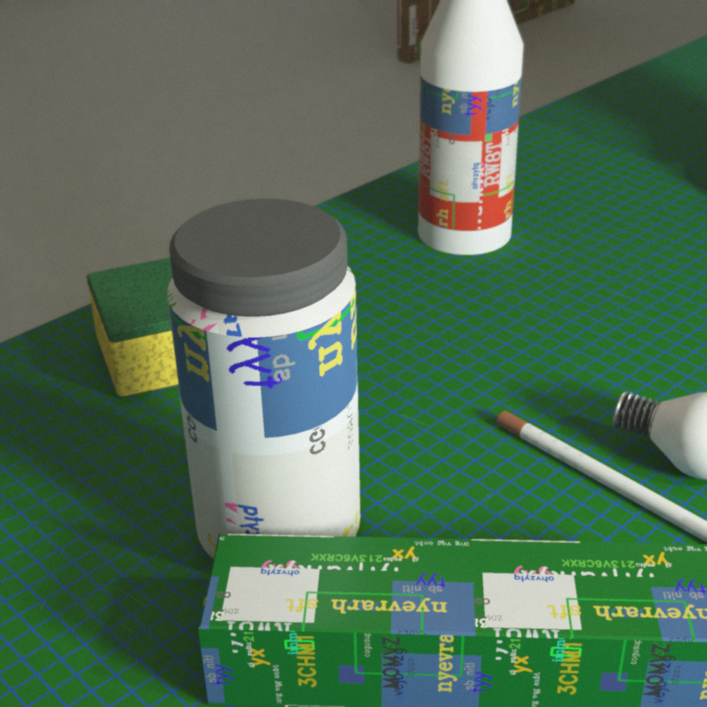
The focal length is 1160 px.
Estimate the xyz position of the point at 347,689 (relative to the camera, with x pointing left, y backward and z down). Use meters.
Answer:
(0.002, -0.390, 0.113)

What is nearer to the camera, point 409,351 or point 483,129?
point 409,351

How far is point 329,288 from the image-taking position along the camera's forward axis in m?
0.387

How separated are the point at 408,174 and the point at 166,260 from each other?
8.68 inches

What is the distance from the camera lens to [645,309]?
606 millimetres

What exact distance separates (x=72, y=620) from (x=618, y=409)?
240mm

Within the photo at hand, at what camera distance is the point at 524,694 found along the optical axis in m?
0.387

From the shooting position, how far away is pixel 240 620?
37.9cm

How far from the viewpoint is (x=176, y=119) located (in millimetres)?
2776

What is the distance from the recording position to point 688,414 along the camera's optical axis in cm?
47.7

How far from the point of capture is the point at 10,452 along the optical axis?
516mm

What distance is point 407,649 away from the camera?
378 millimetres

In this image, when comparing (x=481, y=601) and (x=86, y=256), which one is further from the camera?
(x=86, y=256)

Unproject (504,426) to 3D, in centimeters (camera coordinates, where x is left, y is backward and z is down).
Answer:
(-6.8, -52.1, 3.3)

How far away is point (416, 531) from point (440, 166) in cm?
24.1

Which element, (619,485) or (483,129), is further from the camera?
(483,129)

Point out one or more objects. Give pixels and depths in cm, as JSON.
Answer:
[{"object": "jar", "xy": [266, 370], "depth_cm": 38.7}]

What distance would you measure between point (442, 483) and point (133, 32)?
305.2 cm
